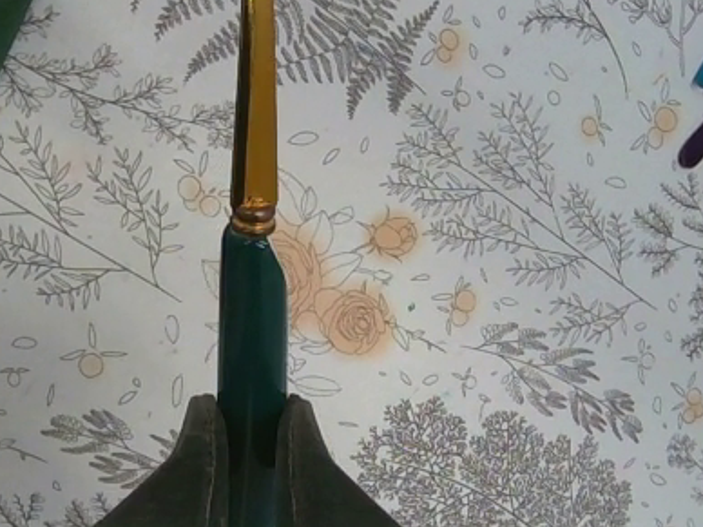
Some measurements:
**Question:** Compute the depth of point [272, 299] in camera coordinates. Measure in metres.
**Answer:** 0.124 metres, roughly.

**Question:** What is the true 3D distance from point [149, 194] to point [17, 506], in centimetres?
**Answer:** Straight line: 12.8 centimetres.

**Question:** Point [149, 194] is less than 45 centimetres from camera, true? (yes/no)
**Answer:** Yes

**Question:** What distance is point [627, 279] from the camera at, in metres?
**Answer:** The depth is 0.351 metres.

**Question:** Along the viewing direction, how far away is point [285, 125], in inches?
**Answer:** Point [285, 125] sits about 11.1 inches away.

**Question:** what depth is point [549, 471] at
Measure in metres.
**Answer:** The camera is 0.341 metres from point [549, 471].

